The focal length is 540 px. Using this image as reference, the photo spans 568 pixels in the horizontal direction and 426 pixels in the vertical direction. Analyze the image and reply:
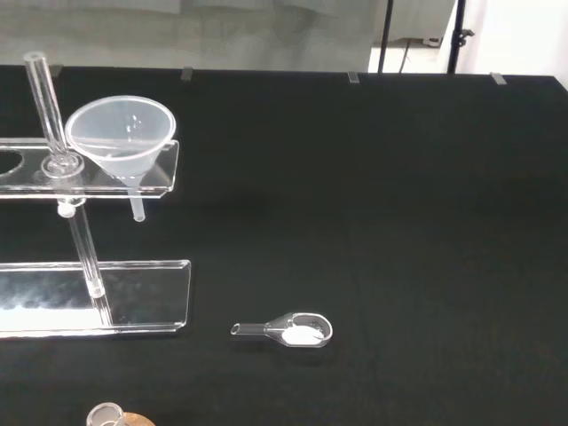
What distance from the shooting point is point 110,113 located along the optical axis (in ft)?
1.615

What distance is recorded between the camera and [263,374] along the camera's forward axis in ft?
1.783

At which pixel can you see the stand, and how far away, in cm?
[133, 293], 60.9 cm

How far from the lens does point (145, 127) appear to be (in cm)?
49.2

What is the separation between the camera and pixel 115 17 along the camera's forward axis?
1162 millimetres

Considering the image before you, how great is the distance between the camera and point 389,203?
2.479 feet

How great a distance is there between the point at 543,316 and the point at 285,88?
1.889 ft

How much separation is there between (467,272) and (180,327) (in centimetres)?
34.8

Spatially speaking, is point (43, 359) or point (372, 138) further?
point (372, 138)

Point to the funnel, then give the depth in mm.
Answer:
[122, 133], 497 mm

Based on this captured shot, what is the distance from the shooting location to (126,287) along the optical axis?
613mm

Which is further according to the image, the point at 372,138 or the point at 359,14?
the point at 359,14

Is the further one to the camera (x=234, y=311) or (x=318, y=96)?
(x=318, y=96)

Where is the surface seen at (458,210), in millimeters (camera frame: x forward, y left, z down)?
(753, -237, -4)

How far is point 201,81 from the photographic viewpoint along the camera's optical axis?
0.980m

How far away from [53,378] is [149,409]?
101mm

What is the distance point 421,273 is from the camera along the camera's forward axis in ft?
2.163

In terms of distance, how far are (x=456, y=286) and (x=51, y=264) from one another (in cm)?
47.6

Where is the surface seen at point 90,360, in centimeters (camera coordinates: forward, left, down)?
(54.4, 19.6, 14.7)
